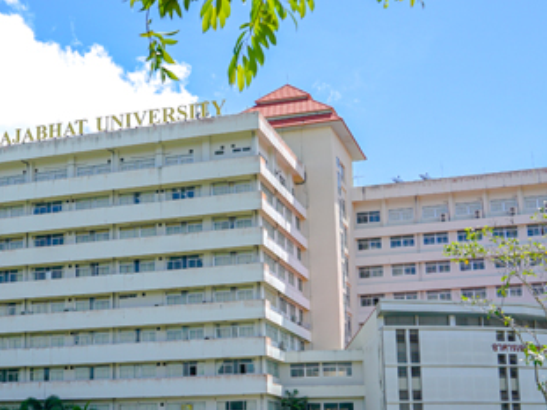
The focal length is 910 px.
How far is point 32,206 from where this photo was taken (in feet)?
206

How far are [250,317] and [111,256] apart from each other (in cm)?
1046

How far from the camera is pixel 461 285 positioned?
70802mm

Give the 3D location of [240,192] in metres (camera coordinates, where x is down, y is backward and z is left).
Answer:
(-0.80, -58.57, 2.16)

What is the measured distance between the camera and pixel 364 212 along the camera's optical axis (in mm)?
75808

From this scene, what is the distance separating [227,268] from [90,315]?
32.1 feet

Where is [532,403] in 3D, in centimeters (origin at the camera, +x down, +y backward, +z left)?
(1100, -5243, -1431)

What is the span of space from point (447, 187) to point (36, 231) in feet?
107

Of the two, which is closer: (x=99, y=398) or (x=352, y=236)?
(x=99, y=398)

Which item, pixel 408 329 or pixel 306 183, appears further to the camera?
pixel 306 183

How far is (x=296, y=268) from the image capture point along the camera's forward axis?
64.1 m

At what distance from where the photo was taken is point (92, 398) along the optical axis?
5786 centimetres

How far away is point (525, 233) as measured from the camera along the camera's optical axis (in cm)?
7184

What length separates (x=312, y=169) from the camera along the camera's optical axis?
225 ft

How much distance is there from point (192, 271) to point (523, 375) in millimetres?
20524

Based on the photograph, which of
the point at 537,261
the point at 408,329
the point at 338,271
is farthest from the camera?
the point at 338,271

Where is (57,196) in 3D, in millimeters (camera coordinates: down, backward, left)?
(-586, -61557, 14784)

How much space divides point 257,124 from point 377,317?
48.0 feet

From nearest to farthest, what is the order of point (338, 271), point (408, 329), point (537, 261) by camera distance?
point (537, 261) < point (408, 329) < point (338, 271)

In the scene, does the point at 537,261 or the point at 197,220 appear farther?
the point at 197,220

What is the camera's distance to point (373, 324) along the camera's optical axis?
55.0m

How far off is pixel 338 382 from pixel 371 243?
61.2 feet

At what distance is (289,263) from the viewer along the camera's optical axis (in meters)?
62.4
